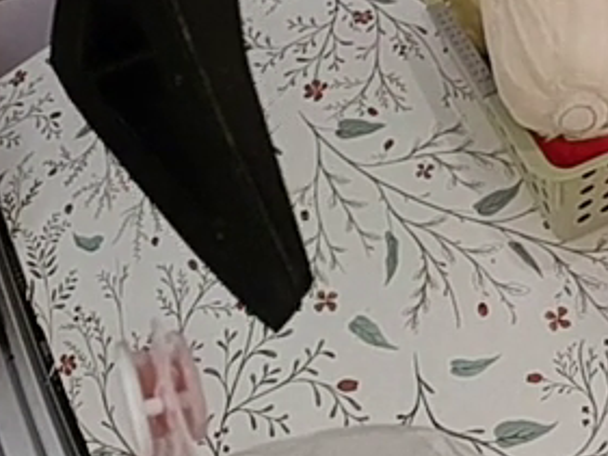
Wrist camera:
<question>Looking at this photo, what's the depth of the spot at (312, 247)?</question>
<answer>I'd say 45.0 cm.</answer>
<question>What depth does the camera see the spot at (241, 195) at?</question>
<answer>About 10.2 cm from the camera.</answer>
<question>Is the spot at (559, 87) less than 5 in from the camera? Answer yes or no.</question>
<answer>no</answer>
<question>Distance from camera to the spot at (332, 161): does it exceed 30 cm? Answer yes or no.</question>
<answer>yes</answer>
